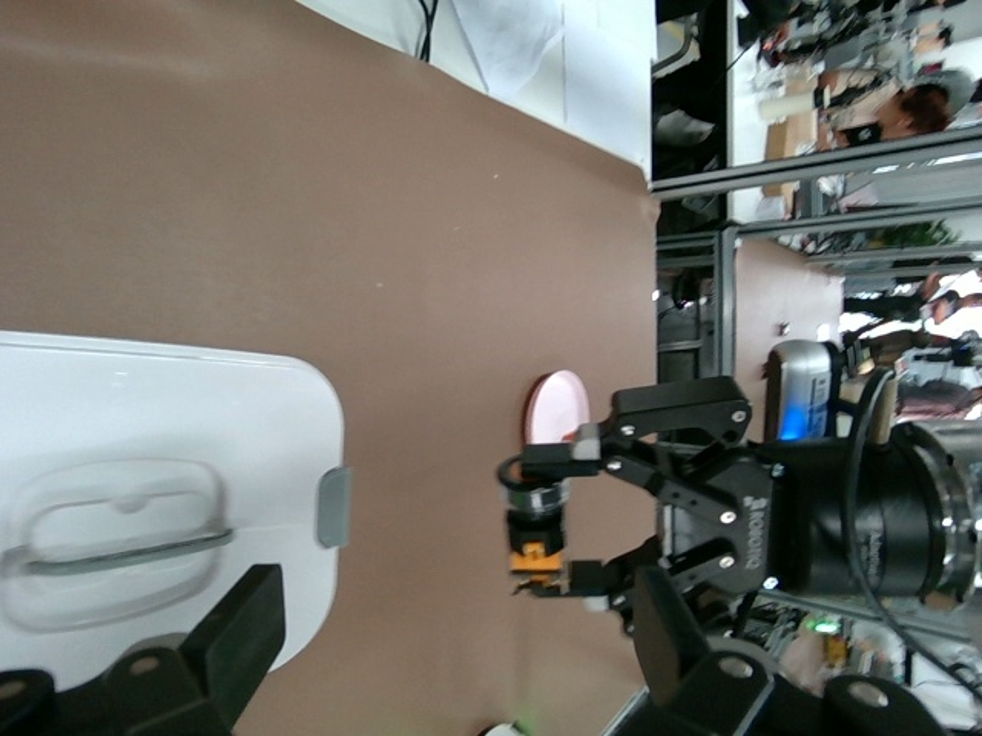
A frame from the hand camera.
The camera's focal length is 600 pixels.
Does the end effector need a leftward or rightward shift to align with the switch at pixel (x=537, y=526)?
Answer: right
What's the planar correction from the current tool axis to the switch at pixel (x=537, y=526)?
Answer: 0.035 meters right, 0.044 meters down
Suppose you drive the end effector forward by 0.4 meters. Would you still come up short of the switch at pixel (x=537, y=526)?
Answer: no
